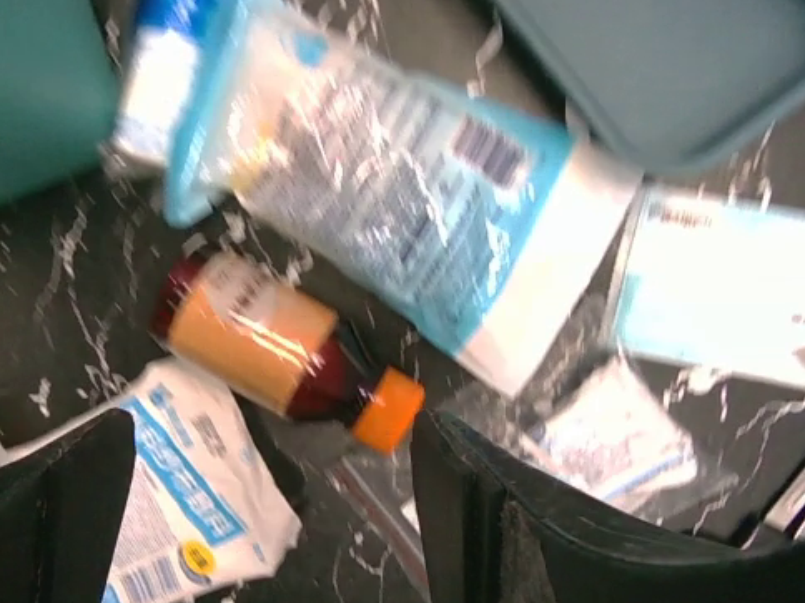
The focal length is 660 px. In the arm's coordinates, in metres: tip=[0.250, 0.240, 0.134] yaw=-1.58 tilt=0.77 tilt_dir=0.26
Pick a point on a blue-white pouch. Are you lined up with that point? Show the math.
Blue-white pouch: at (391, 193)
Spot straight below the gripper: (332, 366)
Error right in the image ≈ 0.017 m
Error up in the image ≈ 0.059 m
Image right, in the arm's axes = (cos(yaw), sin(yaw)) = (cos(-1.58), sin(-1.58)) = (-0.009, -1.000)
Image up, in the arm's axes = (-sin(yaw), cos(yaw)) = (1.000, -0.009)
Move = error right × image right + error up × image up = 0.017 × (-0.009, -1.000) + 0.059 × (1.000, -0.009) = (0.059, -0.018) m
Target = tip + move = (0.250, 0.240) + (0.059, -0.018) = (0.309, 0.222) m
Length of the move = √(0.059² + (-0.018)²) = 0.062 m
Lined up (within 0.02 m)? 0.062 ≥ 0.02, so no
